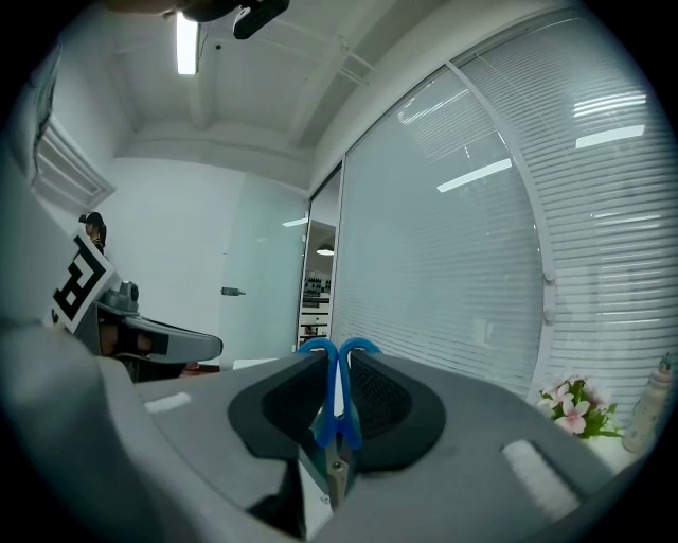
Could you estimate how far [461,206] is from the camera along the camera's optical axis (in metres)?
0.492

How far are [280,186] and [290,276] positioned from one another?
1230 millimetres

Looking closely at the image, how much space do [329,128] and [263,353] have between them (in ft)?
10.648

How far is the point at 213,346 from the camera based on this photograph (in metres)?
0.134

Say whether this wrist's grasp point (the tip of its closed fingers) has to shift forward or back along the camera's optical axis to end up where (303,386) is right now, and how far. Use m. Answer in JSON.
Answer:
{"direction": "back", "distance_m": 0.028}

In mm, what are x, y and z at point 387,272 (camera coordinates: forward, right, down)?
(794, 238, 9)

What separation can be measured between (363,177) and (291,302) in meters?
1.629

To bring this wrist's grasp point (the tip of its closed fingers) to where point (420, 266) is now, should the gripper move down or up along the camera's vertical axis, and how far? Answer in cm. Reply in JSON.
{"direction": "up", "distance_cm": 6.7}

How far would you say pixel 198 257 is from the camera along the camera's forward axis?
140.0cm

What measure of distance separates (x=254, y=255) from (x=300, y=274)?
24.73 inches

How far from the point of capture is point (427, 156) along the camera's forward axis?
626 mm

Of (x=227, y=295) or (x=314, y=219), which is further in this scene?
(x=314, y=219)

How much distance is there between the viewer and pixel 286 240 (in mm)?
1986

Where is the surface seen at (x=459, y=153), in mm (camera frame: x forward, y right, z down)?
(486, 494, -486)

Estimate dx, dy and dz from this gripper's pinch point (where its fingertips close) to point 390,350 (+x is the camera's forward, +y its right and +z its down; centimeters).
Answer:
(59.1, 24.5, 32.9)

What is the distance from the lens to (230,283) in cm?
153.3

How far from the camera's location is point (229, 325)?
1489 mm

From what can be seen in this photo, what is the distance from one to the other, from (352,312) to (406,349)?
17.32 inches

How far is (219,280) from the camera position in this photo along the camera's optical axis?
150.3 cm

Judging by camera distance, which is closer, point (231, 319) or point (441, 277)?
point (441, 277)

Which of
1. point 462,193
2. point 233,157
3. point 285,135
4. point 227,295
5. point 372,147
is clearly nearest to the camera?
point 462,193

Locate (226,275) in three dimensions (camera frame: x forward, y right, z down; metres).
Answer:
(1.512, -1.226, 0.054)

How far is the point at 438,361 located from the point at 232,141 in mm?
3339

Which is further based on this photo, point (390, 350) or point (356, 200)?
point (356, 200)

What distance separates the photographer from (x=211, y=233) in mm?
1485

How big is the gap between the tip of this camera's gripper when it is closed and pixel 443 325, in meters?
0.573

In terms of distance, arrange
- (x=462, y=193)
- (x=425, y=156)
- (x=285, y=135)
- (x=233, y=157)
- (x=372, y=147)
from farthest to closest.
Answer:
(x=285, y=135) > (x=233, y=157) > (x=372, y=147) > (x=425, y=156) > (x=462, y=193)
